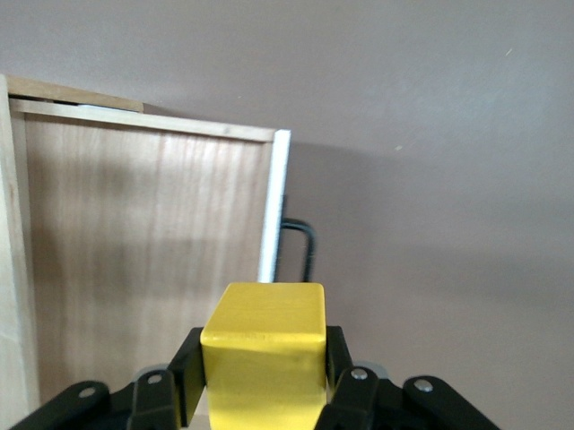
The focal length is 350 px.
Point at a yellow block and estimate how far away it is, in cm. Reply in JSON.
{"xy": [264, 336], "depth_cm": 13.9}
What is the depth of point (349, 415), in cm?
8.7
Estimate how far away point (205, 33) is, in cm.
39.4
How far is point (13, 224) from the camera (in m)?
0.269
